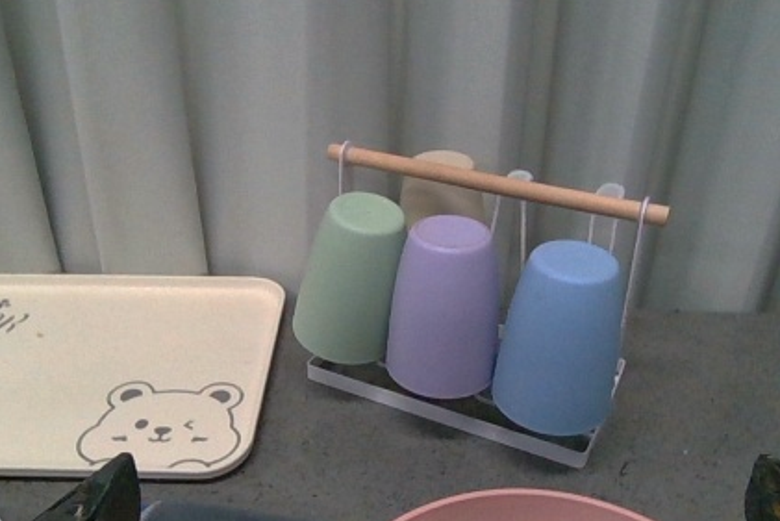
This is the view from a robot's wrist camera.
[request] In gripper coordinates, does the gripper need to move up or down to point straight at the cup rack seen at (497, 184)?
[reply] The gripper should go down.
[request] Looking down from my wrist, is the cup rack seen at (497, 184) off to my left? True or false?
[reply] false
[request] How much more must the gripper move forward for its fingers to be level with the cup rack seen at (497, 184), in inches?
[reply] 16.4 in more.
